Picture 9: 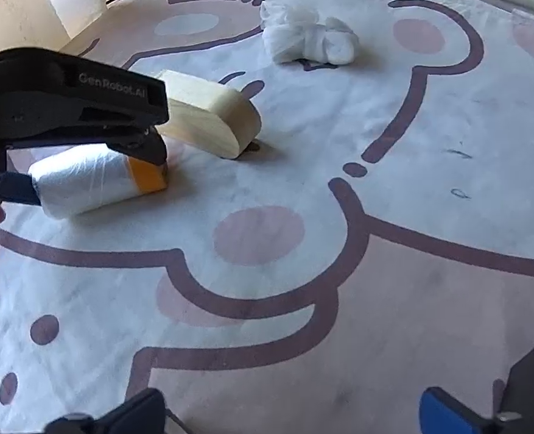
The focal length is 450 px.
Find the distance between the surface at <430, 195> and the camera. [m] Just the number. 0.253
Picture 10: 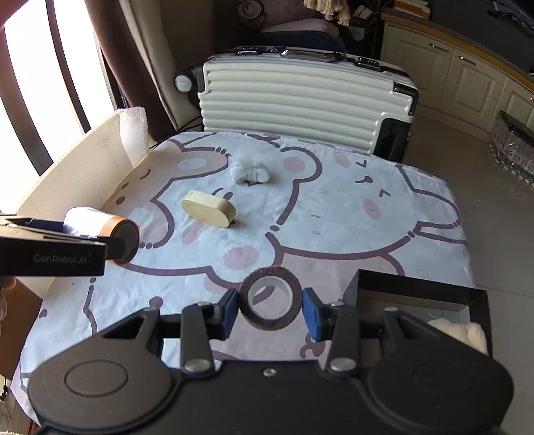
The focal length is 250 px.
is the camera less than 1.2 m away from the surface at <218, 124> yes
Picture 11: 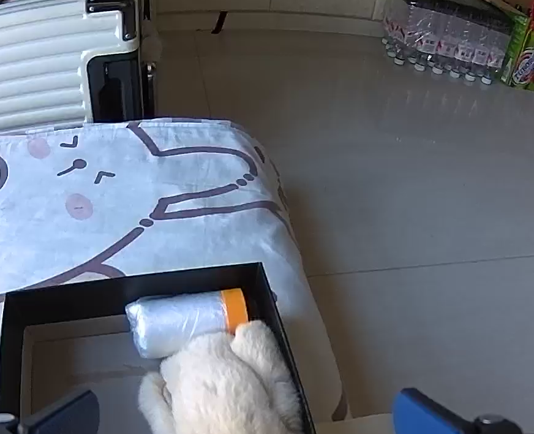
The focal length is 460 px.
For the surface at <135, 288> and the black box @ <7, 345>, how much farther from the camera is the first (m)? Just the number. 0.055
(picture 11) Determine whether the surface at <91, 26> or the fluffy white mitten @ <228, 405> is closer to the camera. fluffy white mitten @ <228, 405>
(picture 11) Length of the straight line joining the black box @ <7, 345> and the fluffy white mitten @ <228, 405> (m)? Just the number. 0.163
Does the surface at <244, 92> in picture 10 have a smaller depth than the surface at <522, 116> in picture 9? no
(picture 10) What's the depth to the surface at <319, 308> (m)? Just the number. 0.099
